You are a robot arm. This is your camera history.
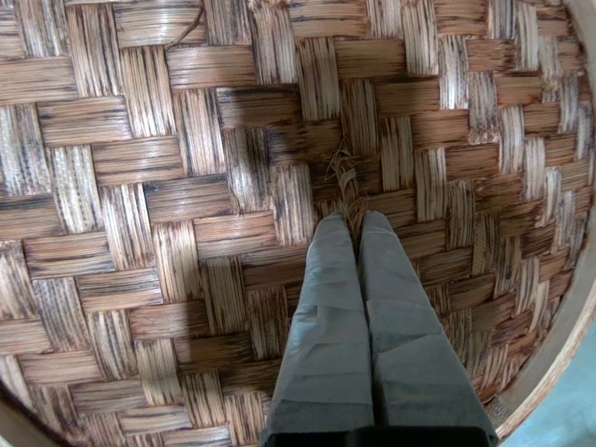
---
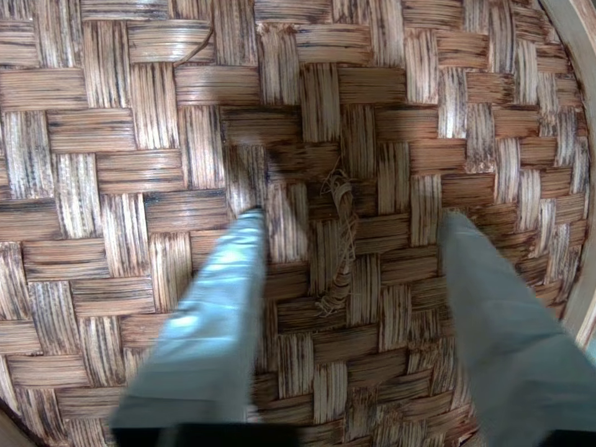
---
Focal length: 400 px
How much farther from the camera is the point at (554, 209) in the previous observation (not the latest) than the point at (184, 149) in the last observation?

3.8 cm

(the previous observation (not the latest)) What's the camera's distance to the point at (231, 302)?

13.8 cm

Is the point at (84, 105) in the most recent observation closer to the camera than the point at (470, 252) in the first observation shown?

yes

